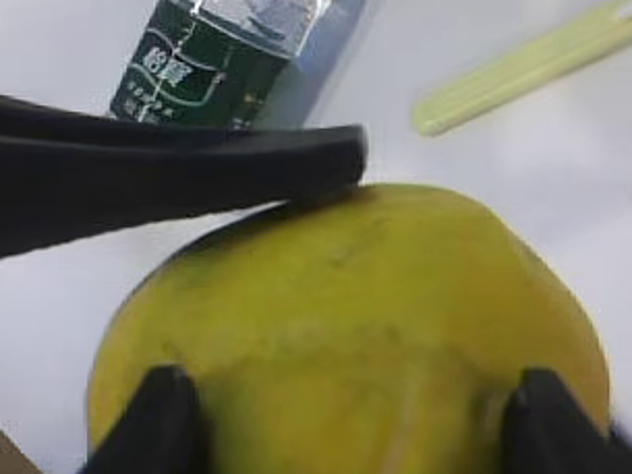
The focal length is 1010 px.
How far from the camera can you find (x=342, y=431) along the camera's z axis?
0.347ft

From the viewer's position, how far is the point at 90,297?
53.2 centimetres

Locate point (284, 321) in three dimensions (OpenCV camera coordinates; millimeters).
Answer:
(-4, 10, 119)

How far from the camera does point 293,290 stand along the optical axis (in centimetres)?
12.3

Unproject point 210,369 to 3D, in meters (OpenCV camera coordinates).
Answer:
(-0.012, 0.015, 0.118)

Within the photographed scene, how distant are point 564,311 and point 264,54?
304 millimetres

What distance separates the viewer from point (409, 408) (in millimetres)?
108

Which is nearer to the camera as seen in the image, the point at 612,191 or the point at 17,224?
the point at 17,224

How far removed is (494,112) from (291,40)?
9.9 cm

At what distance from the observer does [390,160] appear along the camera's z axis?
414mm

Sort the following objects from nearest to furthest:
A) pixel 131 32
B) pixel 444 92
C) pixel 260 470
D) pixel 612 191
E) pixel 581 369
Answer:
pixel 260 470, pixel 581 369, pixel 612 191, pixel 444 92, pixel 131 32

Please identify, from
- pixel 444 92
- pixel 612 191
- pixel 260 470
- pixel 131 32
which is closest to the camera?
pixel 260 470

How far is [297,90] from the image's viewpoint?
450 millimetres

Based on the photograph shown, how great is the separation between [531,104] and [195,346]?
0.904ft

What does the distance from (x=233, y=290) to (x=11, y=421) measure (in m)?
0.47

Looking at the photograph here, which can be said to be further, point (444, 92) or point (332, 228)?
point (444, 92)

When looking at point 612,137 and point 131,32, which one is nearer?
point 612,137

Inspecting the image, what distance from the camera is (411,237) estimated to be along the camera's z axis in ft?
0.43

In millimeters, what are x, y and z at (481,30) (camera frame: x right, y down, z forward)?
(65, -81, 391)

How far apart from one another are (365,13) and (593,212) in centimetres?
13.7

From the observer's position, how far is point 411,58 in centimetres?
41.2

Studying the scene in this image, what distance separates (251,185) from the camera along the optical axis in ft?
0.46
